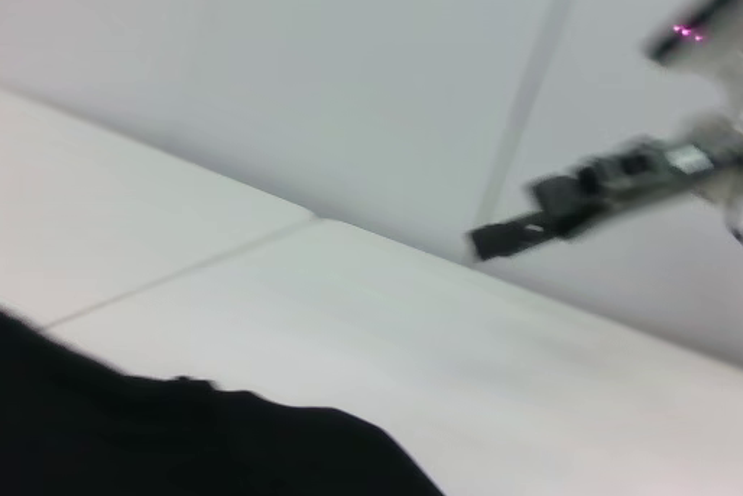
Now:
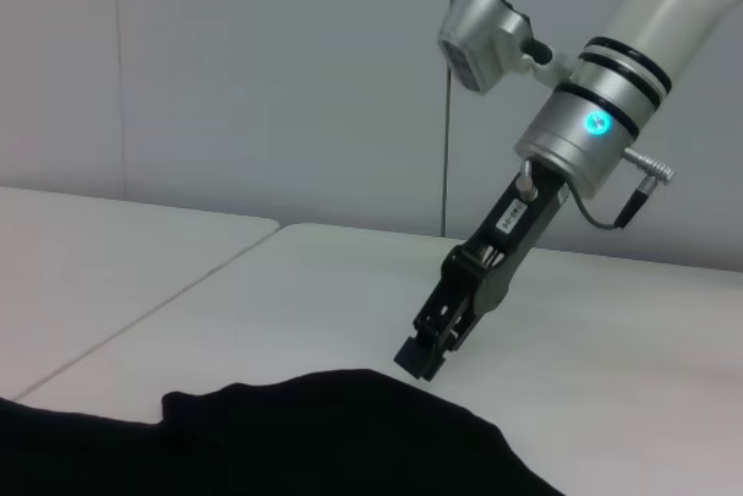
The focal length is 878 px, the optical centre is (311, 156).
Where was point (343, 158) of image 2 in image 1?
[390, 169]
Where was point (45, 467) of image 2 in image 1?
[59, 406]
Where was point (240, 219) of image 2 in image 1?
[275, 201]
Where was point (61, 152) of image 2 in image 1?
[118, 90]
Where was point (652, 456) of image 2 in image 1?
out of view
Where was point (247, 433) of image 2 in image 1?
[255, 422]
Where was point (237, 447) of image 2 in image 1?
[243, 435]
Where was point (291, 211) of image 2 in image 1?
[325, 206]
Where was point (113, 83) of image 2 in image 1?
[186, 37]
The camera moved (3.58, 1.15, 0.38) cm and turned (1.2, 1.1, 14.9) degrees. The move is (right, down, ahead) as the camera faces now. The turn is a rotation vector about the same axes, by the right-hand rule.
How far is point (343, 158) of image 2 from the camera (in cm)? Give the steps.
In image 1: (390, 169)
Lens distortion: small
With the camera's turn undone = (390, 169) rotated by (-1.2, -1.1, -14.9) degrees = (376, 169)
Parallax in x = 376 − 343 = 33 px
Pixels from centre = 376 − 311 = 65 px
Depth = (focal length × move right − pixels from centre × move ahead) / parallax = (878 × 3.58 − 65 × 0.38) / 33 = (3143.24 − 24.7) / 33 = 3118.54 / 33 = 94.5 cm
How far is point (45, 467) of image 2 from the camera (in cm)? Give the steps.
In image 1: (59, 406)
Lens distortion: small
With the camera's turn undone = (59, 406) rotated by (-1.2, -1.1, -14.9) degrees = (115, 487)
Parallax in x = 115 − 45 = 70 px
Pixels from centre = 115 − 311 = -196 px
Depth = (focal length × move right − pixels from centre × move ahead) / parallax = (878 × 3.58 − (-196) × 0.38) / 70 = (3143.24 − (-74.48)) / 70 = 3217.72 / 70 = 46.0 cm
